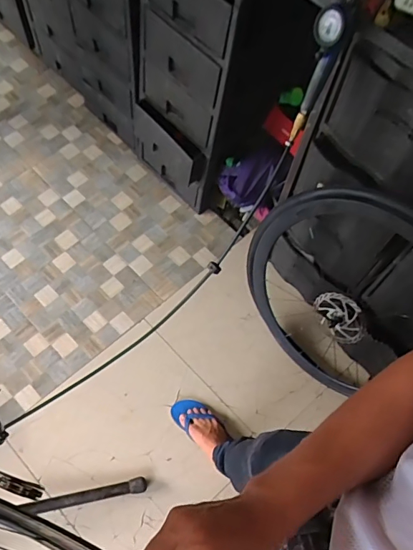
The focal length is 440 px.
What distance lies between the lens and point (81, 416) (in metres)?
1.306

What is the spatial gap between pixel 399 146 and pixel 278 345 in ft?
2.282

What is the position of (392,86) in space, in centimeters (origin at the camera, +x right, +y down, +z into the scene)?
(34.2, -33.9, 92.0)

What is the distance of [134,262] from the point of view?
158.9cm

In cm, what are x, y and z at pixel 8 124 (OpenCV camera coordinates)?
(-81.2, -59.9, 186.8)

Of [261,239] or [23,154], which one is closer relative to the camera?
[261,239]

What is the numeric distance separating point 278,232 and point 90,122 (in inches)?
41.04

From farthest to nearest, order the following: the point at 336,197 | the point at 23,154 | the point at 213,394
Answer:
1. the point at 23,154
2. the point at 213,394
3. the point at 336,197

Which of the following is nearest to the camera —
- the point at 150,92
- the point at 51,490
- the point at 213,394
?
the point at 51,490

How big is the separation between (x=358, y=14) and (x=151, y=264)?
929 millimetres

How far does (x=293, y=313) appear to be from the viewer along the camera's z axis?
137.4 centimetres

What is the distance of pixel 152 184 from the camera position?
5.781 ft

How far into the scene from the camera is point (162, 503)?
1.175 meters

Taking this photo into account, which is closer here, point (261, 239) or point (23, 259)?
point (261, 239)

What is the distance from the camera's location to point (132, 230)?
1.650 metres

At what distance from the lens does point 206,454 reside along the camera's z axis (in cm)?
123.5

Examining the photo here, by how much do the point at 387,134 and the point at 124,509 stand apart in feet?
3.738

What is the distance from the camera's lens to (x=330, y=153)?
110.9cm

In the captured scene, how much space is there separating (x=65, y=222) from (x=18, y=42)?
941 mm

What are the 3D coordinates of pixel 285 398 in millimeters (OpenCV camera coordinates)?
(254, 398, 1377)

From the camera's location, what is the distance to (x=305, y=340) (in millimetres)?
1417

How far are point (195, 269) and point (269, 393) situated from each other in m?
0.510

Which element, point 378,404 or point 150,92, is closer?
point 378,404
